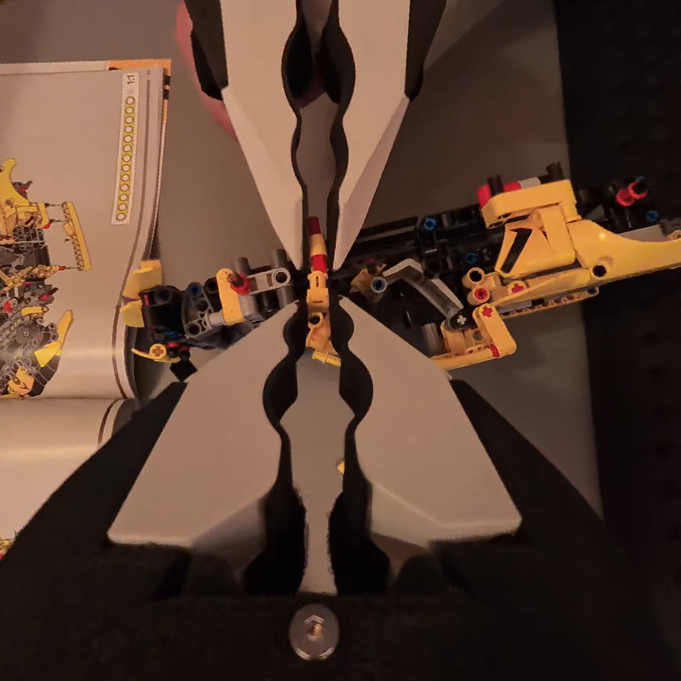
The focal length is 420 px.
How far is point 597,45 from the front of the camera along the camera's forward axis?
299 millimetres

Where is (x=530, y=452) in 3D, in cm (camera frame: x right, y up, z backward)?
(3.5, -2.1, -8.0)

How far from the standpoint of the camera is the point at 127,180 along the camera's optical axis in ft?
0.964

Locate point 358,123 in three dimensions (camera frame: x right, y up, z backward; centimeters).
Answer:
(0.6, 7.4, -14.3)

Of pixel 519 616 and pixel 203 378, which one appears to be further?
pixel 203 378

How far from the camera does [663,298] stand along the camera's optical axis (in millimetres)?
257

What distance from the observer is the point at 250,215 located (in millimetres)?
290

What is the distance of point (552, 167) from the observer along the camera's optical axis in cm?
17.0

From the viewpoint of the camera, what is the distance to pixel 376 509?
2.76 inches

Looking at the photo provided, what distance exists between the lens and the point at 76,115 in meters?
0.306

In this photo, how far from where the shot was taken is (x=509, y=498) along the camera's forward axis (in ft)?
0.232

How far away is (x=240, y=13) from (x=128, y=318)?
0.119 meters

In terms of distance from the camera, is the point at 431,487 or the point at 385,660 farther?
the point at 431,487

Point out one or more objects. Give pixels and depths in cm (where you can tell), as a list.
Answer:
- small yellow connector (316, 323)
- open instruction booklet (16, 220): 28.3 cm

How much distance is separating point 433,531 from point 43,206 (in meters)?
0.340

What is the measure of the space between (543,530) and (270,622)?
0.043 meters

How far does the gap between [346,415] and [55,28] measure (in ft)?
1.249
